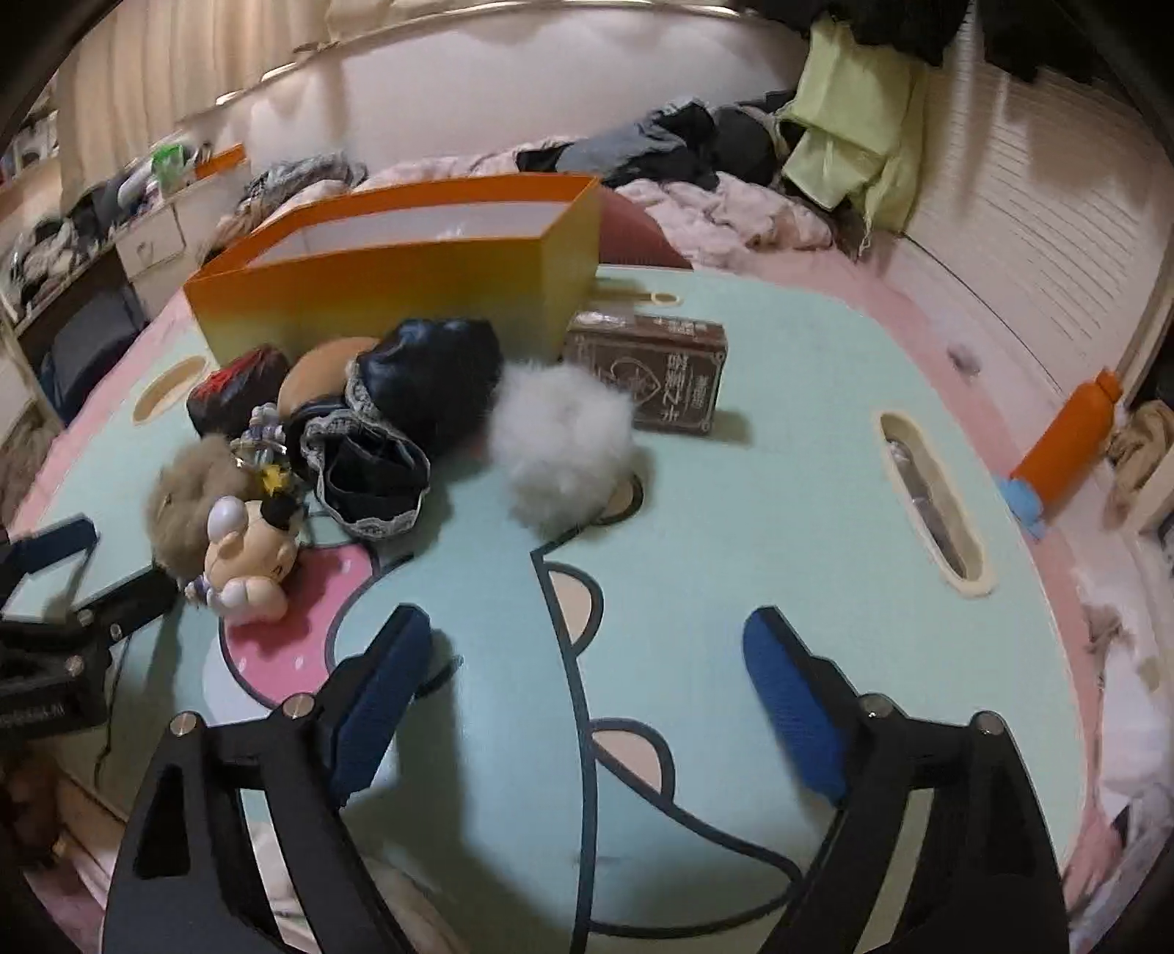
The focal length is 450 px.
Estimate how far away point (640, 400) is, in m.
0.159
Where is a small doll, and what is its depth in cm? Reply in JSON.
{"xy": [249, 557], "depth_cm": 10.4}
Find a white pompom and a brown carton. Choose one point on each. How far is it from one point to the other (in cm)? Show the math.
White pompom: pixel (560, 448), depth ≈ 12.6 cm
Brown carton: pixel (650, 370), depth ≈ 15.0 cm
Difference across the image ≈ 4.1 cm
Depth difference = 15.0 - 12.6 = 2.4 cm
Total distance = √(difference across the image² + depth difference²) = √(4.1² + 2.4²) = 4.8 cm
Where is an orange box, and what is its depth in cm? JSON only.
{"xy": [396, 287], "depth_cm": 16.1}
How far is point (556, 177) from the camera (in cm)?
21.9
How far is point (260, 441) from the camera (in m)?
0.148
